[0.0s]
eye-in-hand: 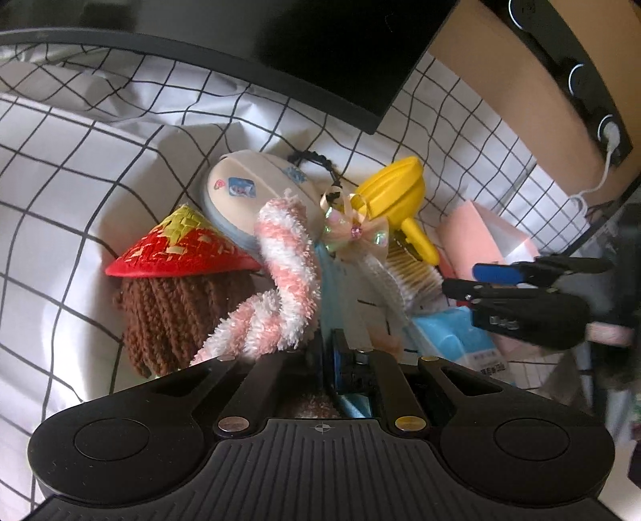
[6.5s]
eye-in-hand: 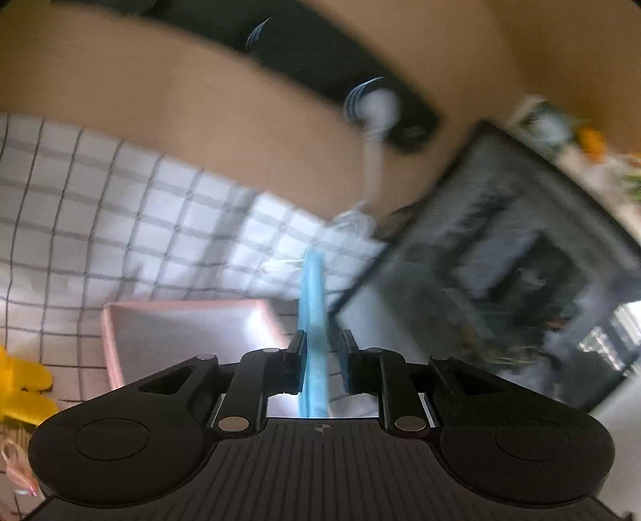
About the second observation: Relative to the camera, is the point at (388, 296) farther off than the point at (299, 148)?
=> Yep
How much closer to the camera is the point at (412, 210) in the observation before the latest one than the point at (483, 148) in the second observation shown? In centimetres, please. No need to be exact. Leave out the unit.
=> 10
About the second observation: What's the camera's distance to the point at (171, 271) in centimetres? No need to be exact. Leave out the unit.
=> 32
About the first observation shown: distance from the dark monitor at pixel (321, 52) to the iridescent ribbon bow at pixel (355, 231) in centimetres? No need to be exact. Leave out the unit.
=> 15
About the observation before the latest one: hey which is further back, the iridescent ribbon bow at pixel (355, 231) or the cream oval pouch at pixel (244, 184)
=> iridescent ribbon bow
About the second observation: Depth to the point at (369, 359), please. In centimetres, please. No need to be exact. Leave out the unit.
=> 10
